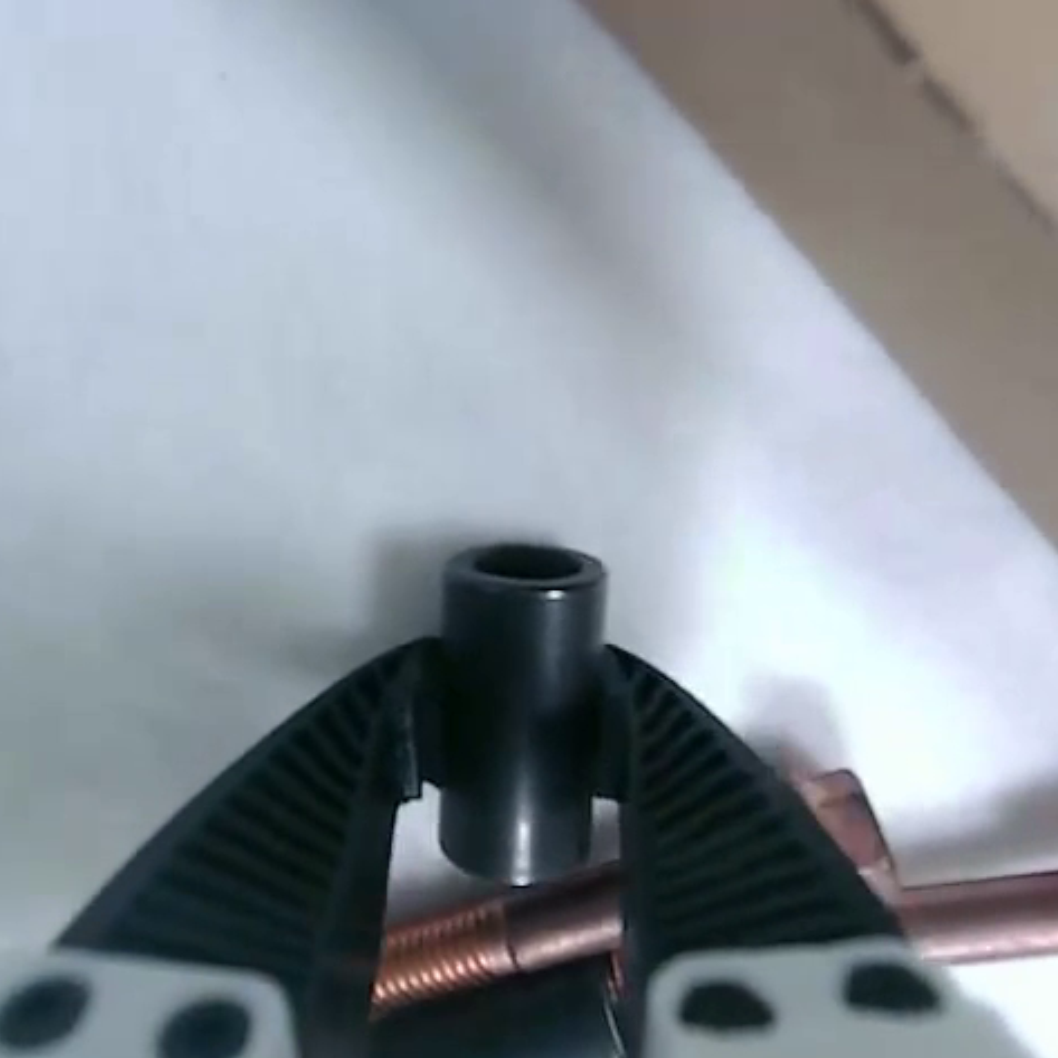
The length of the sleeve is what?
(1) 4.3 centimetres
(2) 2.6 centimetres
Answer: (1) 4.3 centimetres
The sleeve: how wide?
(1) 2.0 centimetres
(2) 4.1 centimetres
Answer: (1) 2.0 centimetres
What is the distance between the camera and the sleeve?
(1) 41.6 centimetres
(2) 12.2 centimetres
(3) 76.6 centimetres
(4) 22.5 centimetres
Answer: (2) 12.2 centimetres
